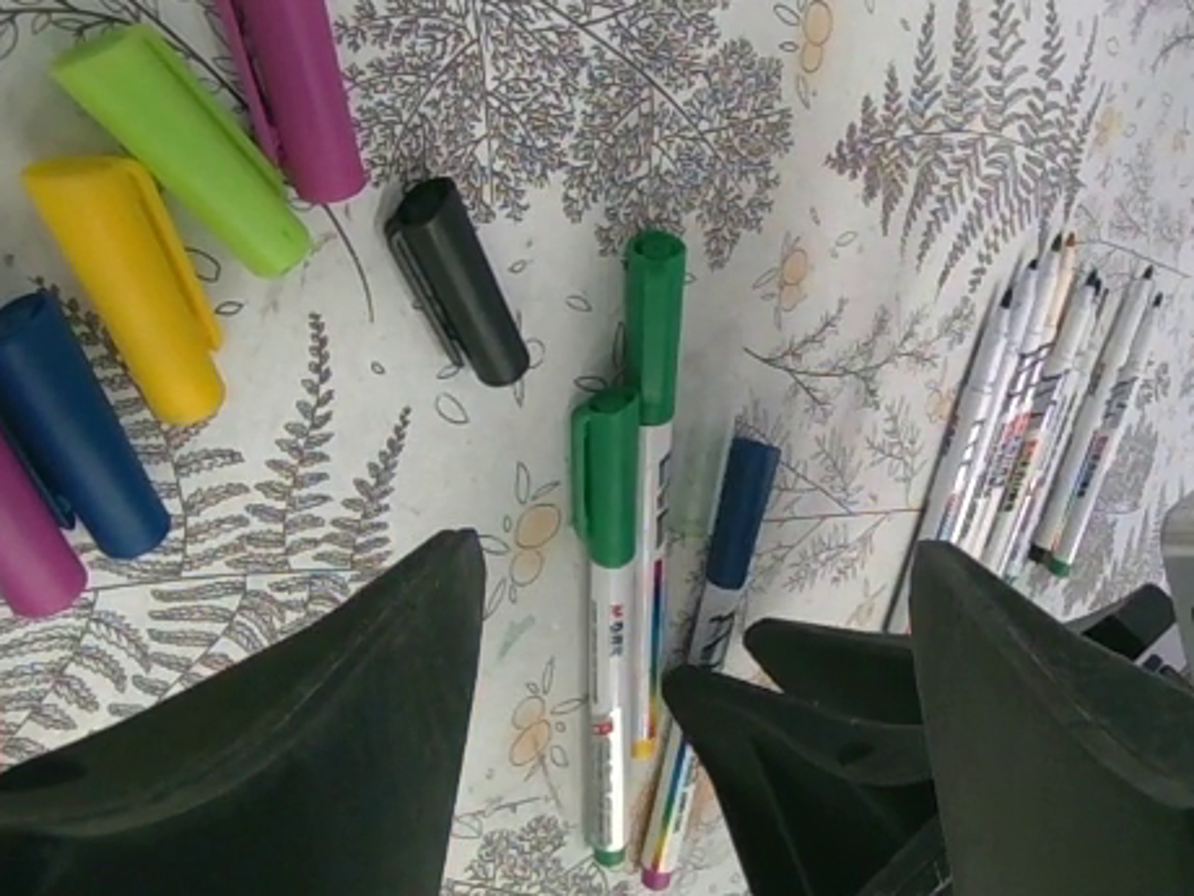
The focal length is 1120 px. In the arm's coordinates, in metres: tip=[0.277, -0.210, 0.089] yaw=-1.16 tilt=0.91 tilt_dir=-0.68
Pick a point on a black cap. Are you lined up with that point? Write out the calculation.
Black cap: pixel (426, 229)
Going straight down, the gripper lands at: (355, 376)
Error right in the image ≈ 0.011 m
Error up in the image ≈ 0.027 m
Image right, in the arm's axes = (cos(yaw), sin(yaw)) = (cos(-1.16), sin(-1.16)) = (0.399, -0.917)
Image up, in the arm's axes = (-sin(yaw), cos(yaw)) = (0.917, 0.399)
Move = error right × image right + error up × image up = 0.011 × (0.399, -0.917) + 0.027 × (0.917, 0.399) = (0.029, 0.001) m
Target = tip + move = (0.277, -0.210) + (0.029, 0.001) = (0.306, -0.209) m
Distance to move = √(0.029² + 0.001²) = 0.029 m
Lined up (within 0.02 m)? 0.029 ≥ 0.02, so no
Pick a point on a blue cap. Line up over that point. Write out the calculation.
Blue cap: pixel (748, 481)
Going straight down, the gripper lands at: (355, 376)
Error right in the image ≈ 0.099 m
Error up in the image ≈ -0.065 m
Image right, in the arm's axes = (cos(yaw), sin(yaw)) = (cos(-1.16), sin(-1.16)) = (0.399, -0.917)
Image up, in the arm's axes = (-sin(yaw), cos(yaw)) = (0.917, 0.399)
Move = error right × image right + error up × image up = 0.099 × (0.399, -0.917) + (-0.065) × (0.917, 0.399) = (-0.020, -0.117) m
Target = tip + move = (0.277, -0.210) + (-0.020, -0.117) = (0.257, -0.327) m
Distance to move = √((-0.020)² + (-0.117)²) = 0.119 m
Lined up before the move (within 0.02 m)? 0.119 ≥ 0.02, so no
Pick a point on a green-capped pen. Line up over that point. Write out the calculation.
Green-capped pen: pixel (120, 74)
Going straight down, the gripper lands at: (355, 376)
Error right in the image ≈ -0.032 m
Error up in the image ≈ 0.059 m
Image right, in the arm's axes = (cos(yaw), sin(yaw)) = (cos(-1.16), sin(-1.16)) = (0.399, -0.917)
Image up, in the arm's axes = (-sin(yaw), cos(yaw)) = (0.917, 0.399)
Move = error right × image right + error up × image up = -0.032 × (0.399, -0.917) + 0.059 × (0.917, 0.399) = (0.041, 0.053) m
Target = tip + move = (0.277, -0.210) + (0.041, 0.053) = (0.318, -0.157) m
Distance to move = √(0.041² + 0.053²) = 0.067 m
Lined up before the move (within 0.02 m)? 0.067 ≥ 0.02, so no
